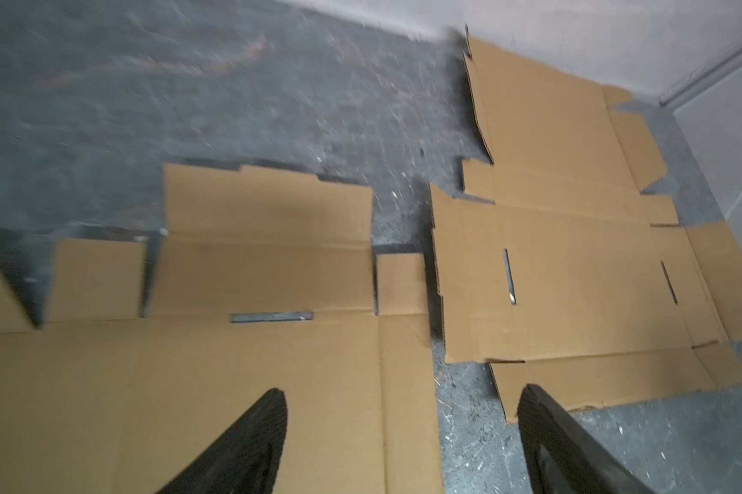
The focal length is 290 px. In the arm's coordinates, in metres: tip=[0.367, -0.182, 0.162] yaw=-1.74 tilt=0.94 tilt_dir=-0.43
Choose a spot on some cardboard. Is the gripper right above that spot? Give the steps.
Cardboard: pixel (615, 297)
Spot straight below the gripper: (337, 394)
Gap right in the image ≈ 0.333 m
Gap up in the image ≈ 0.094 m
Image right, in the arm's axes = (cos(yaw), sin(yaw)) = (cos(-1.74), sin(-1.74)) = (-0.168, -0.986)
Image up, in the arm's axes = (-sin(yaw), cos(yaw)) = (0.986, -0.168)
Move = gap right * image right + gap up * image up = 0.333 * (-0.168, -0.986) + 0.094 * (0.986, -0.168) = (0.037, -0.344) m
New position = tip + move = (0.367, -0.182) + (0.037, -0.344) = (0.404, -0.526) m
Length of the move = sqrt(0.037^2 + (-0.344)^2) = 0.346 m
Lined up (within 0.02 m)? 0.346 >= 0.02, so no
